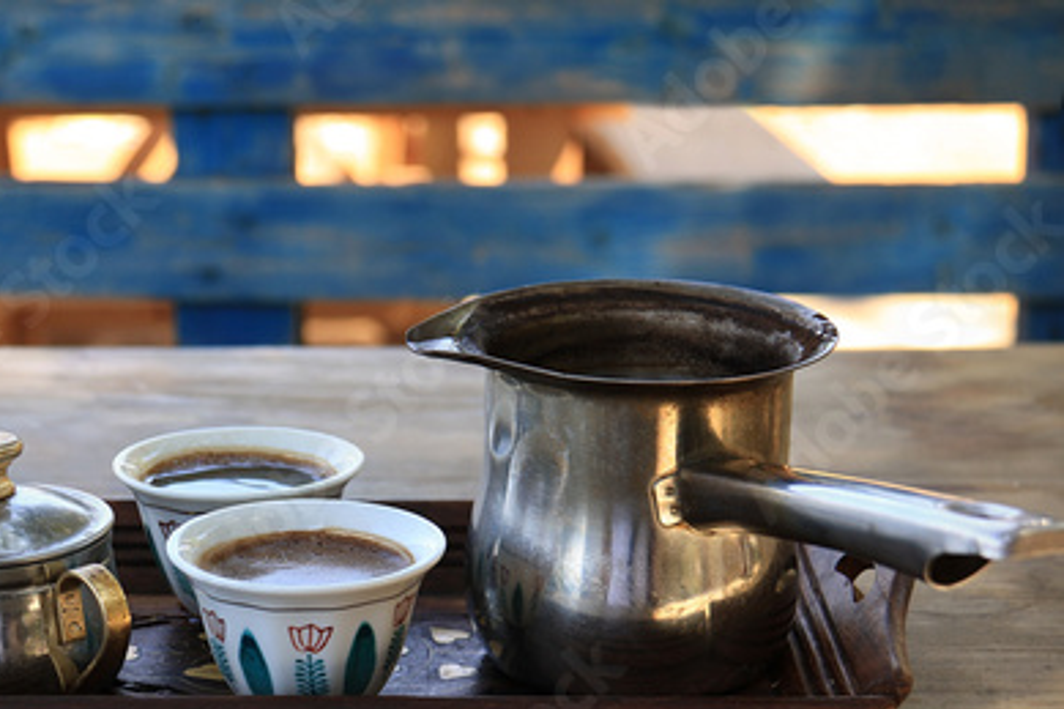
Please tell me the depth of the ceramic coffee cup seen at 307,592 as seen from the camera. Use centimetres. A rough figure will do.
54 centimetres from the camera.
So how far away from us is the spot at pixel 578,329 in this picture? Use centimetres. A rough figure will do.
It's 60 centimetres away.
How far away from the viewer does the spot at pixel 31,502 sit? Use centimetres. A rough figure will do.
Its depth is about 57 centimetres.
